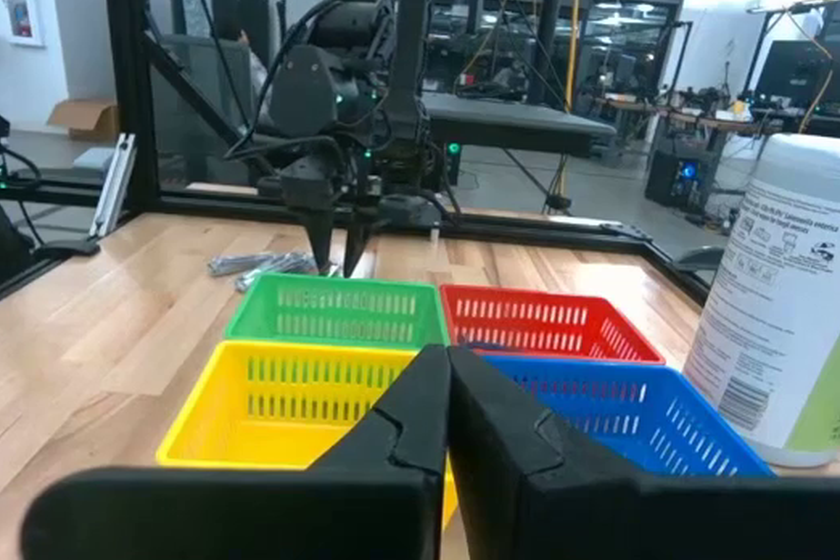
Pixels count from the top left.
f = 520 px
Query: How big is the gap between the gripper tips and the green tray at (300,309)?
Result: 35.1 centimetres.
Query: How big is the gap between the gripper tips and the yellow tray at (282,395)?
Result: 25.7 centimetres.
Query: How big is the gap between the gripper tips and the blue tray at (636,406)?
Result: 30.0 centimetres.
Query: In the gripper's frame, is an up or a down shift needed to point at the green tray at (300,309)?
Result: Down.
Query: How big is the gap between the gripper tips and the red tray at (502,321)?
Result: 35.8 centimetres.
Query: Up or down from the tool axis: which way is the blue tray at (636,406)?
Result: Down.
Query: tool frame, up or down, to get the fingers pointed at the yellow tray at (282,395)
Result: Down.
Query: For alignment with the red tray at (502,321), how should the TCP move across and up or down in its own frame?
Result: Right by 7.5 centimetres; down by 14.2 centimetres.
